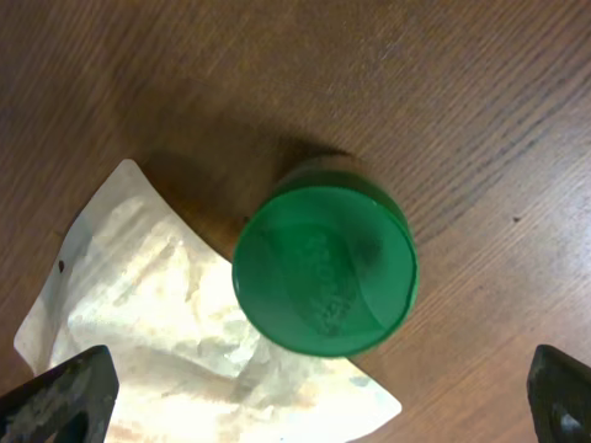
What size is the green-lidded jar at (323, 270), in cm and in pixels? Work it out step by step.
Real span ~ 6.5 cm
Opposite edges: (232, 272), (417, 268)
Span in the image = sqrt((417 - 232)**2 + (272 - 268)**2) = 185 px
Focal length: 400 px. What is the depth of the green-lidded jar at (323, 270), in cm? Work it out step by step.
Distance = focal length * real span / span in the image = 400 * 6.5 / 185 = 14.1 cm
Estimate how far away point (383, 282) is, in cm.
13.9
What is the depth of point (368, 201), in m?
0.132
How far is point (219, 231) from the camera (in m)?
0.227
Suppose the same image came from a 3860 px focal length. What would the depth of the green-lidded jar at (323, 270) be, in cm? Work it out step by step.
Distance = focal length * real span / span in the image = 3860 * 6.5 / 185 = 135.6 cm
